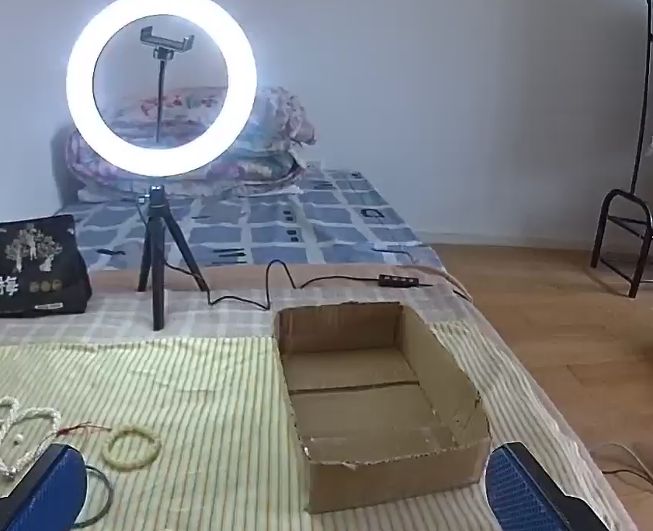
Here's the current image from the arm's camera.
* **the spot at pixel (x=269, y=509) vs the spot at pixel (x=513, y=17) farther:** spot at pixel (x=513, y=17)
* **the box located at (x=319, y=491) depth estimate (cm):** 35
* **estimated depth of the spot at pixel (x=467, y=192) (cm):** 202
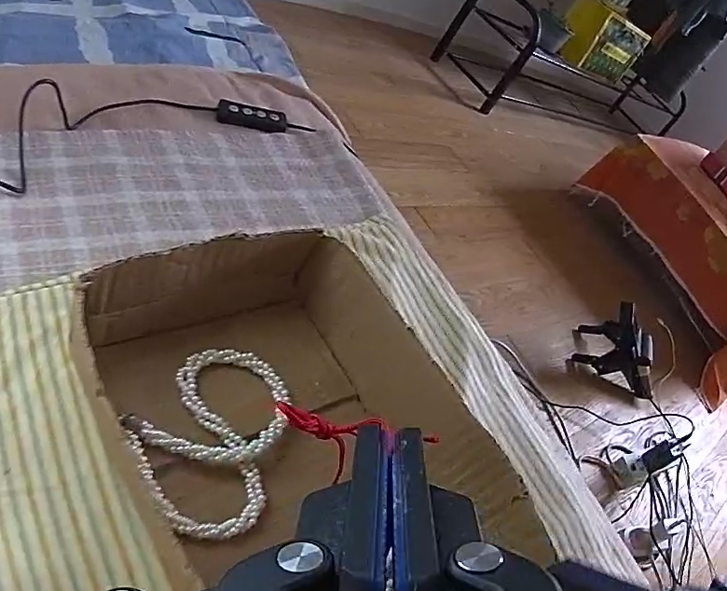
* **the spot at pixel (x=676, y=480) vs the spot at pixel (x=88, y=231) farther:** spot at pixel (x=676, y=480)
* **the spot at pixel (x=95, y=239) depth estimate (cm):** 35
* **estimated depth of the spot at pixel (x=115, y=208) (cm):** 38
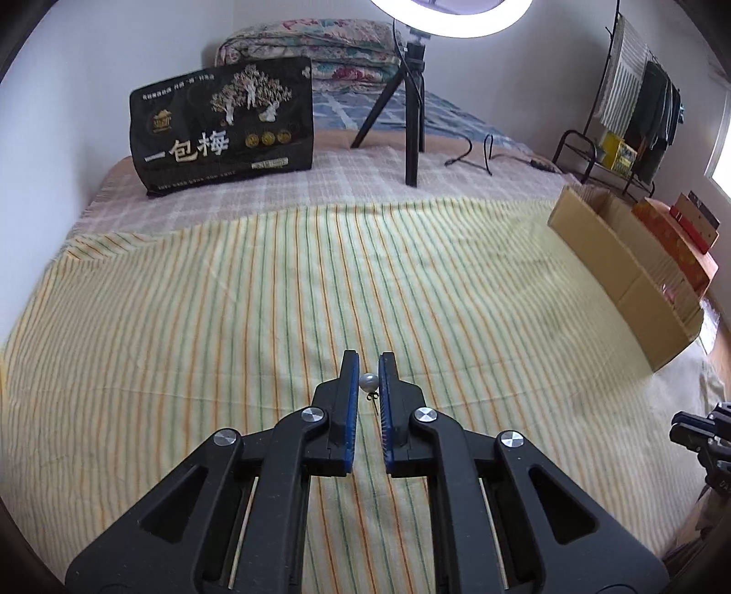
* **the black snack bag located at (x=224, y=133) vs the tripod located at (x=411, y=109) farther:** tripod
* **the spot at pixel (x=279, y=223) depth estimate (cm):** 25
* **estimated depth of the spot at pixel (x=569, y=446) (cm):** 13
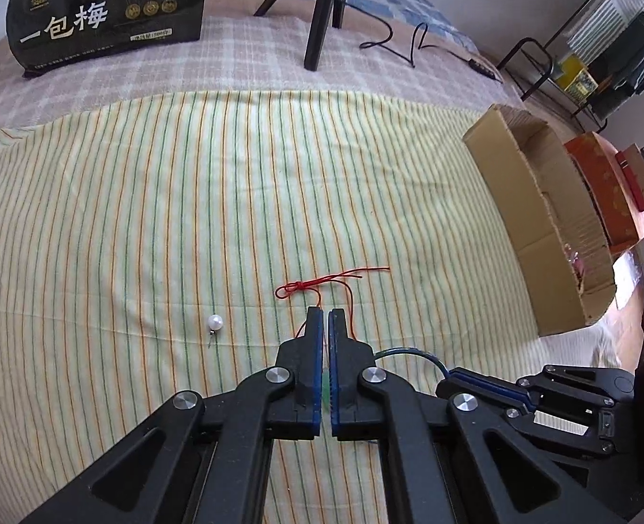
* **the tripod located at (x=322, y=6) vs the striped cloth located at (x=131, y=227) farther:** tripod
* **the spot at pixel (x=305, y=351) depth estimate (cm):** 9
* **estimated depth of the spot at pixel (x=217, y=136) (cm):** 20
